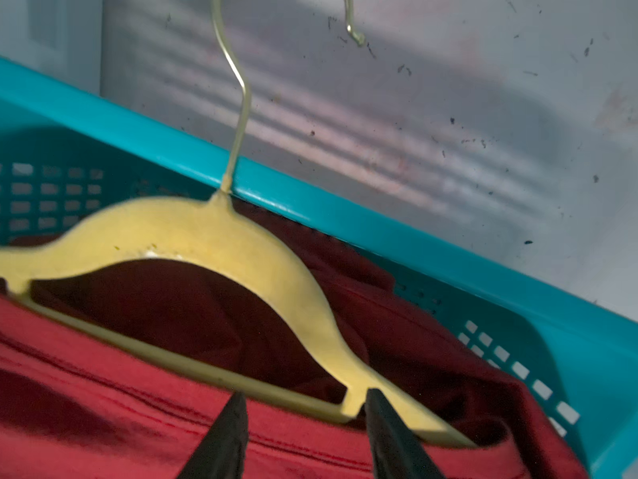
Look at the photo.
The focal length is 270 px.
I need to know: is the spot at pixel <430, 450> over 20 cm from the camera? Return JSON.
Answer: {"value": false}
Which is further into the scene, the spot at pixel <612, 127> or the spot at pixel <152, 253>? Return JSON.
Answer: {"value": "spot at pixel <612, 127>"}
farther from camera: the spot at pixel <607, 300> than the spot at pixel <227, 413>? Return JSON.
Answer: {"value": true}
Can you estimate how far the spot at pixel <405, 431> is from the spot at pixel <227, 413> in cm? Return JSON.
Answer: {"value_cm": 5.1}
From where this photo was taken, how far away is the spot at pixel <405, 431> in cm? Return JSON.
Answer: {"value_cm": 7.3}
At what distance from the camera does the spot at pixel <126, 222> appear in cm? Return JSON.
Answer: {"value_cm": 9.2}
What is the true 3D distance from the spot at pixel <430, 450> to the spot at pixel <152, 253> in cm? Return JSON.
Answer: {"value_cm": 13.2}
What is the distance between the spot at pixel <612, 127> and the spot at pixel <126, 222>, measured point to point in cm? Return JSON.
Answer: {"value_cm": 28.0}
